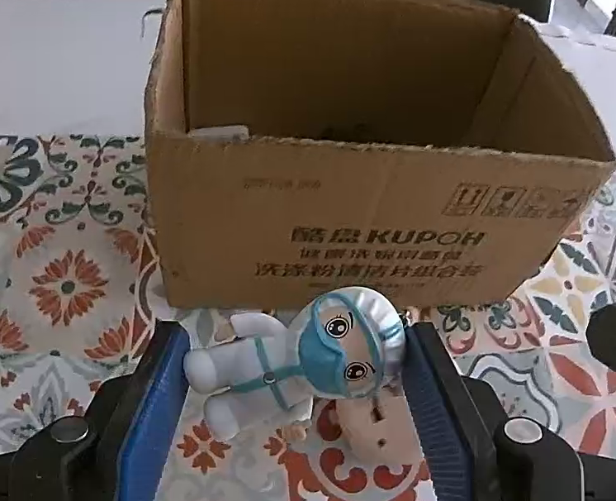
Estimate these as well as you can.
I want to know how far the spot at pixel (123, 334) is from the camera.
A) 19.6 centimeters
B) 29.8 centimeters
C) 45.3 centimeters
D) 12.9 centimeters
B
Tell which is farther away: the spot at pixel (428, 9) or the spot at pixel (504, 202).
A) the spot at pixel (428, 9)
B) the spot at pixel (504, 202)
A
depth from camera for the spot at pixel (371, 218)
A) 5.3 centimeters
B) 52.5 centimeters
C) 24.5 centimeters
D) 11.4 centimeters
C
In this picture, how far from the camera is the spot at pixel (325, 237)?
A) 14.3 centimeters
B) 25.6 centimeters
C) 81.8 centimeters
D) 45.7 centimeters
B
Give me the range from the camera to the spot at pixel (528, 370).
A) 61.9 centimeters
B) 32.1 centimeters
B
